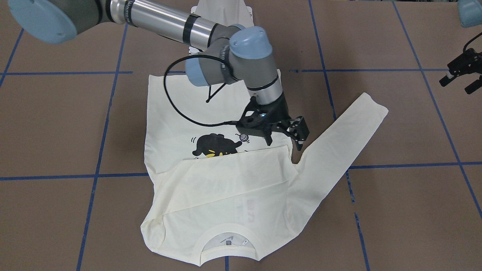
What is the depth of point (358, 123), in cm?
92.7
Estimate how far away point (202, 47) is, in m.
0.667
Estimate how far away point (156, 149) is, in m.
0.848
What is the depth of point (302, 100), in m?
0.964
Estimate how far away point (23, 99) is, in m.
0.900
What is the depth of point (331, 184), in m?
0.831
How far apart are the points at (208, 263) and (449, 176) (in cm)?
82.2
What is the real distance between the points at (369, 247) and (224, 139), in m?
0.546
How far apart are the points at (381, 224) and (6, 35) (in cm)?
151.2
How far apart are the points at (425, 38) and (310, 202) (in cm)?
92.1
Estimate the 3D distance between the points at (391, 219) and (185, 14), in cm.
83.1
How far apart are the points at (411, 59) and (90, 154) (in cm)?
127.1
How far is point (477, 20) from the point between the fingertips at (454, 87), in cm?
16.5
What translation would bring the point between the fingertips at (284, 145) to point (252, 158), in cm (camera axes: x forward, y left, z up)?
13.9, 8.4, -4.5
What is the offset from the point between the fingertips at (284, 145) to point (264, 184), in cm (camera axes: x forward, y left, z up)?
10.3, 4.5, -12.6
